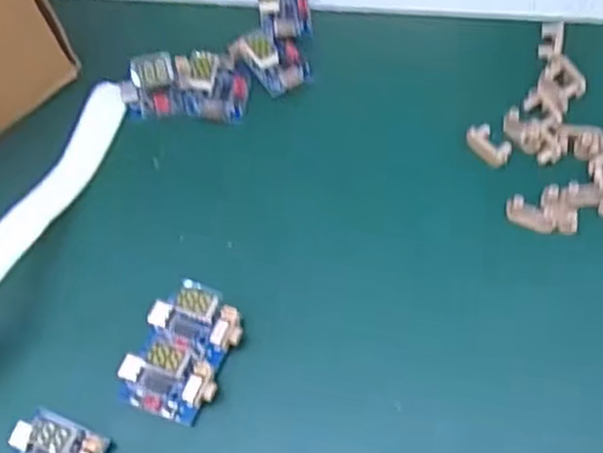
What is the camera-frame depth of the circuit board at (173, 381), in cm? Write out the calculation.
Opposite edges: (123, 358), (214, 399)
True span across the line of sight ~ 3.4 cm
Apparent span = sqrt((214 - 123)**2 + (399 - 358)**2) = 100 px
Focal length ~ 670 px
Distance from the camera = focal length * true span / apparent span = 670 * 3.4 / 100 = 22.8 cm
